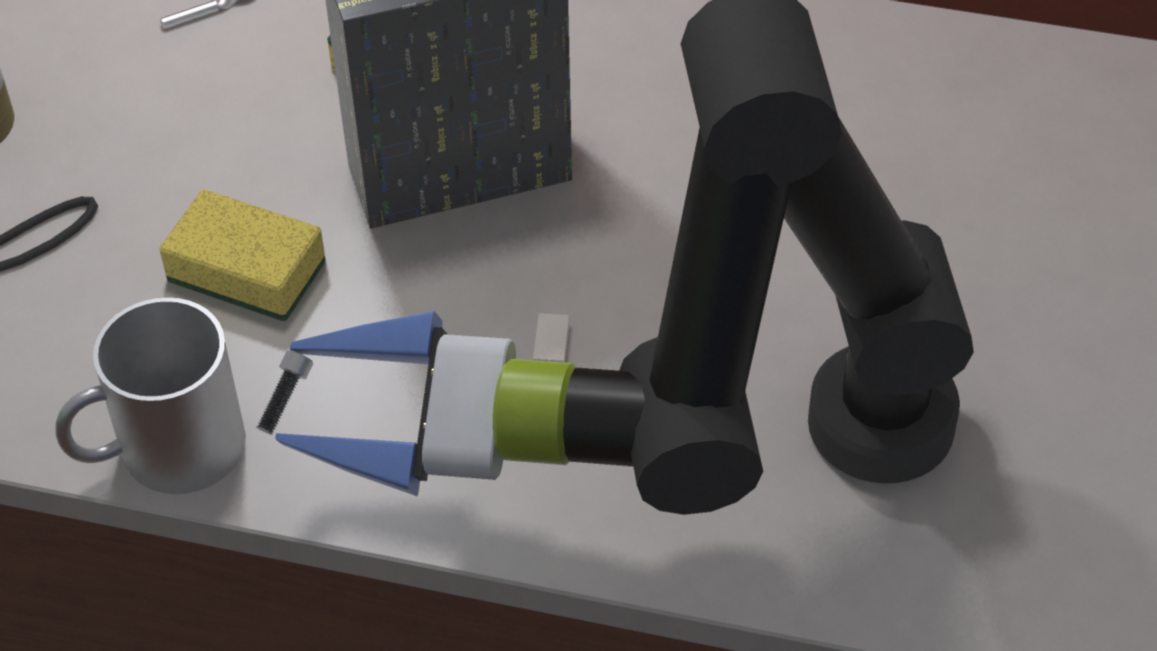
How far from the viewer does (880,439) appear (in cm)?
141.4

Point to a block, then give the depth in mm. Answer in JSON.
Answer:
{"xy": [551, 337], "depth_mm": 1500}

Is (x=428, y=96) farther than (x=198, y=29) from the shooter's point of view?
No

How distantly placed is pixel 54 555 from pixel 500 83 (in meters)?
1.066

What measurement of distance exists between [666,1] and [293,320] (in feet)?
1.372

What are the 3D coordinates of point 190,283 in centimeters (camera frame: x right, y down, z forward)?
(-27.3, -3.0, 153.8)

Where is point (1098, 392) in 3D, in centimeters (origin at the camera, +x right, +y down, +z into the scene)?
(35.2, 4.6, 147.9)

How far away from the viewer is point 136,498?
4.706 ft

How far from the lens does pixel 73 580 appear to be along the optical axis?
91.62 inches

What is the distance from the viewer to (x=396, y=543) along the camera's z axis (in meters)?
1.410

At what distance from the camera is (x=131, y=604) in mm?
2308

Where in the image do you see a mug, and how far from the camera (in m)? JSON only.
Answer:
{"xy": [170, 426], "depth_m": 1.379}

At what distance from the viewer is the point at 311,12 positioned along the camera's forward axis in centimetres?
172.2

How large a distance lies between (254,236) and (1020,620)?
0.583 meters

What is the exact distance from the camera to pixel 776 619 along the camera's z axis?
53.98 inches

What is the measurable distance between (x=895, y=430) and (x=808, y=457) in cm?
6.4

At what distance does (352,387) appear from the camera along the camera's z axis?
149.0 centimetres

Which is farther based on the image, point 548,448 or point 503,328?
point 503,328

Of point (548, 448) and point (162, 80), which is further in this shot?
point (162, 80)
